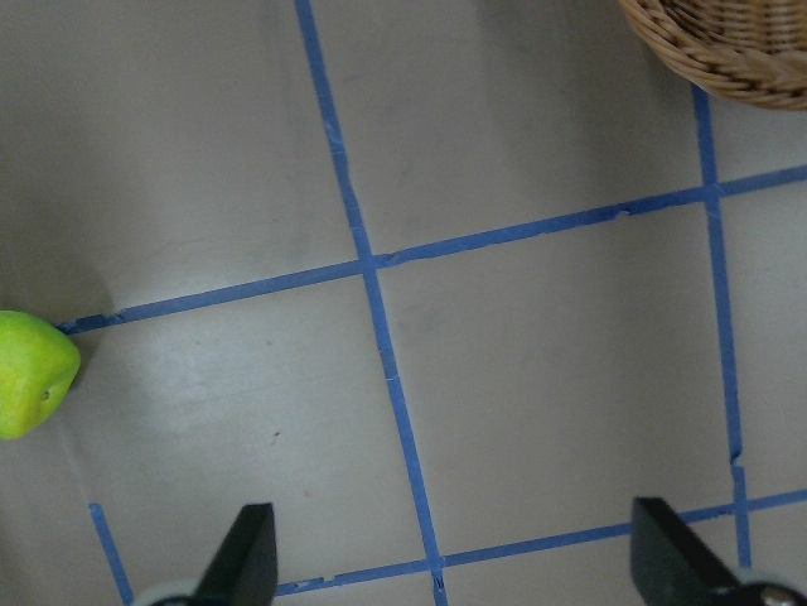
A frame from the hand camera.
> Tell me: right or left, which direction moves the gripper away from the wicker basket near (740, 49)?
left
> With respect to the image's vertical axis, is the apple displaced down or up from the wicker basket near (740, 49)?
down
> To avoid a collision with the apple, should the gripper sidestep left or right?
right
> Would moving the gripper ahead by 500 mm carry its fingertips past the apple? Write 1 for yes and 0 for no.
1
